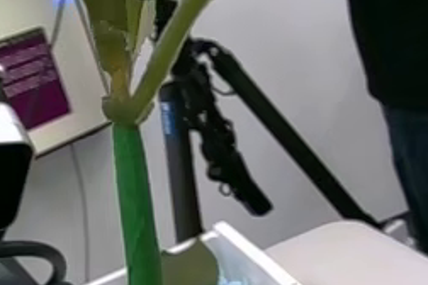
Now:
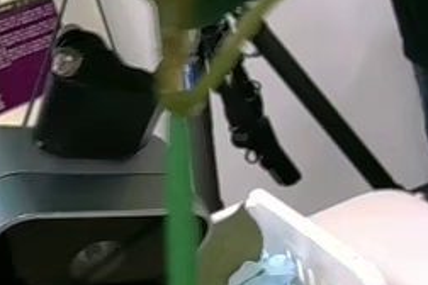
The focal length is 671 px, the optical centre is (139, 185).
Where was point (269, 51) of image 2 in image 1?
[243, 91]
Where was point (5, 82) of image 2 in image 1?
hidden
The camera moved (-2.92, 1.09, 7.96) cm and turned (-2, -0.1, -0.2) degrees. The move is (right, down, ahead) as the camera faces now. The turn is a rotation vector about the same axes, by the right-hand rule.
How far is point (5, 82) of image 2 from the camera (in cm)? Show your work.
In image 1: hidden, so can't triangulate
Estimated depth ≈ 178.2 cm
